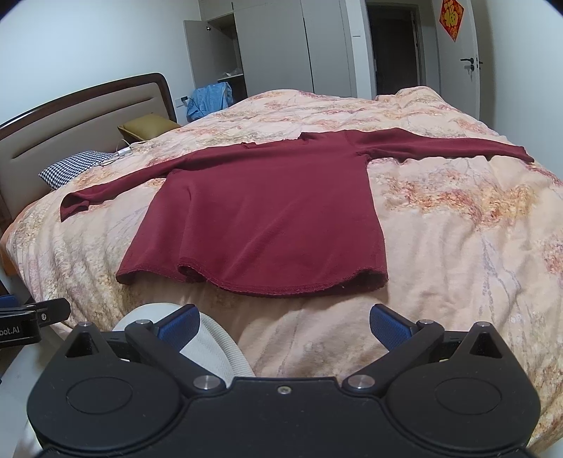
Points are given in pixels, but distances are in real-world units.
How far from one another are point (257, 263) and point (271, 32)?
3.173 m

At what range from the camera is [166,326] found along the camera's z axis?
3.74 inches

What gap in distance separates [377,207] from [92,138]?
1908 millimetres

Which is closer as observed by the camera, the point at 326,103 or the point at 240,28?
the point at 326,103

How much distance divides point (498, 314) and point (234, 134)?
0.931m

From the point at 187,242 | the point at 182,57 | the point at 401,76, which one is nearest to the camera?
the point at 187,242

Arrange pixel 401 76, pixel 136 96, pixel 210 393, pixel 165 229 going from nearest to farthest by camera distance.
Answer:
pixel 210 393 → pixel 165 229 → pixel 136 96 → pixel 401 76

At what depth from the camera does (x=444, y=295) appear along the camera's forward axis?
21.1 cm

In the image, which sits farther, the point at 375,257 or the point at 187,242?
the point at 187,242

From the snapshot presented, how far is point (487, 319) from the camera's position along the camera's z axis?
0.175m

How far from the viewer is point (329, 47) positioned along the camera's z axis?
2.284 meters

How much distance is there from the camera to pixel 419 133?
23.63 inches

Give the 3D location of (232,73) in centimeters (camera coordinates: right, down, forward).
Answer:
(-71.4, -229.0, 295.8)

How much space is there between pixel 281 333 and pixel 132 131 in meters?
1.949

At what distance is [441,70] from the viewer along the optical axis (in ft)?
6.694

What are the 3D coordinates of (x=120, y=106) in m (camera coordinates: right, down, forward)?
(-1.269, -1.056, 1.542)

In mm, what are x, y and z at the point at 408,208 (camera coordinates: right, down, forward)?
(166, -48, 325)

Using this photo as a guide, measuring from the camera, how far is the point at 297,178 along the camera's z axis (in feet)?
1.389

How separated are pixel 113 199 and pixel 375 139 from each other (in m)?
0.641

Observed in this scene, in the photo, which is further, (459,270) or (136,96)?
(136,96)

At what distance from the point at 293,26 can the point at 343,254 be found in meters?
3.126

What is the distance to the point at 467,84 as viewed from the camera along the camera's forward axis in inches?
62.50

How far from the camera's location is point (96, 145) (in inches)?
55.11
